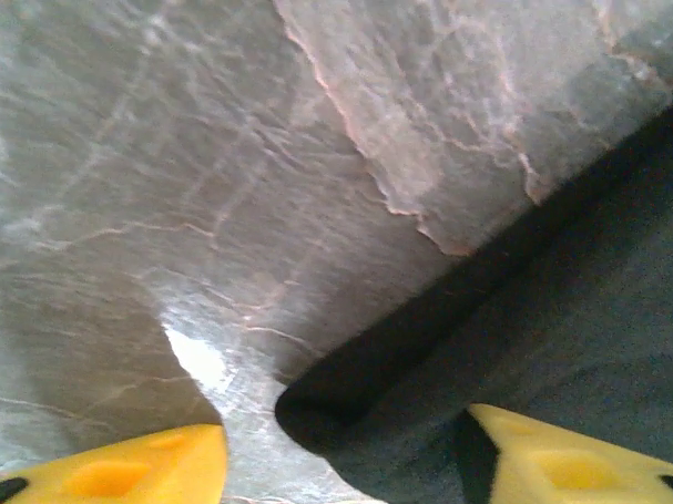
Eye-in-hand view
Say the move that gets the fingers lined up with the black cloth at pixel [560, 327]. A rough figure will do.
Answer:
Right: 4 centimeters, up: 2 centimeters
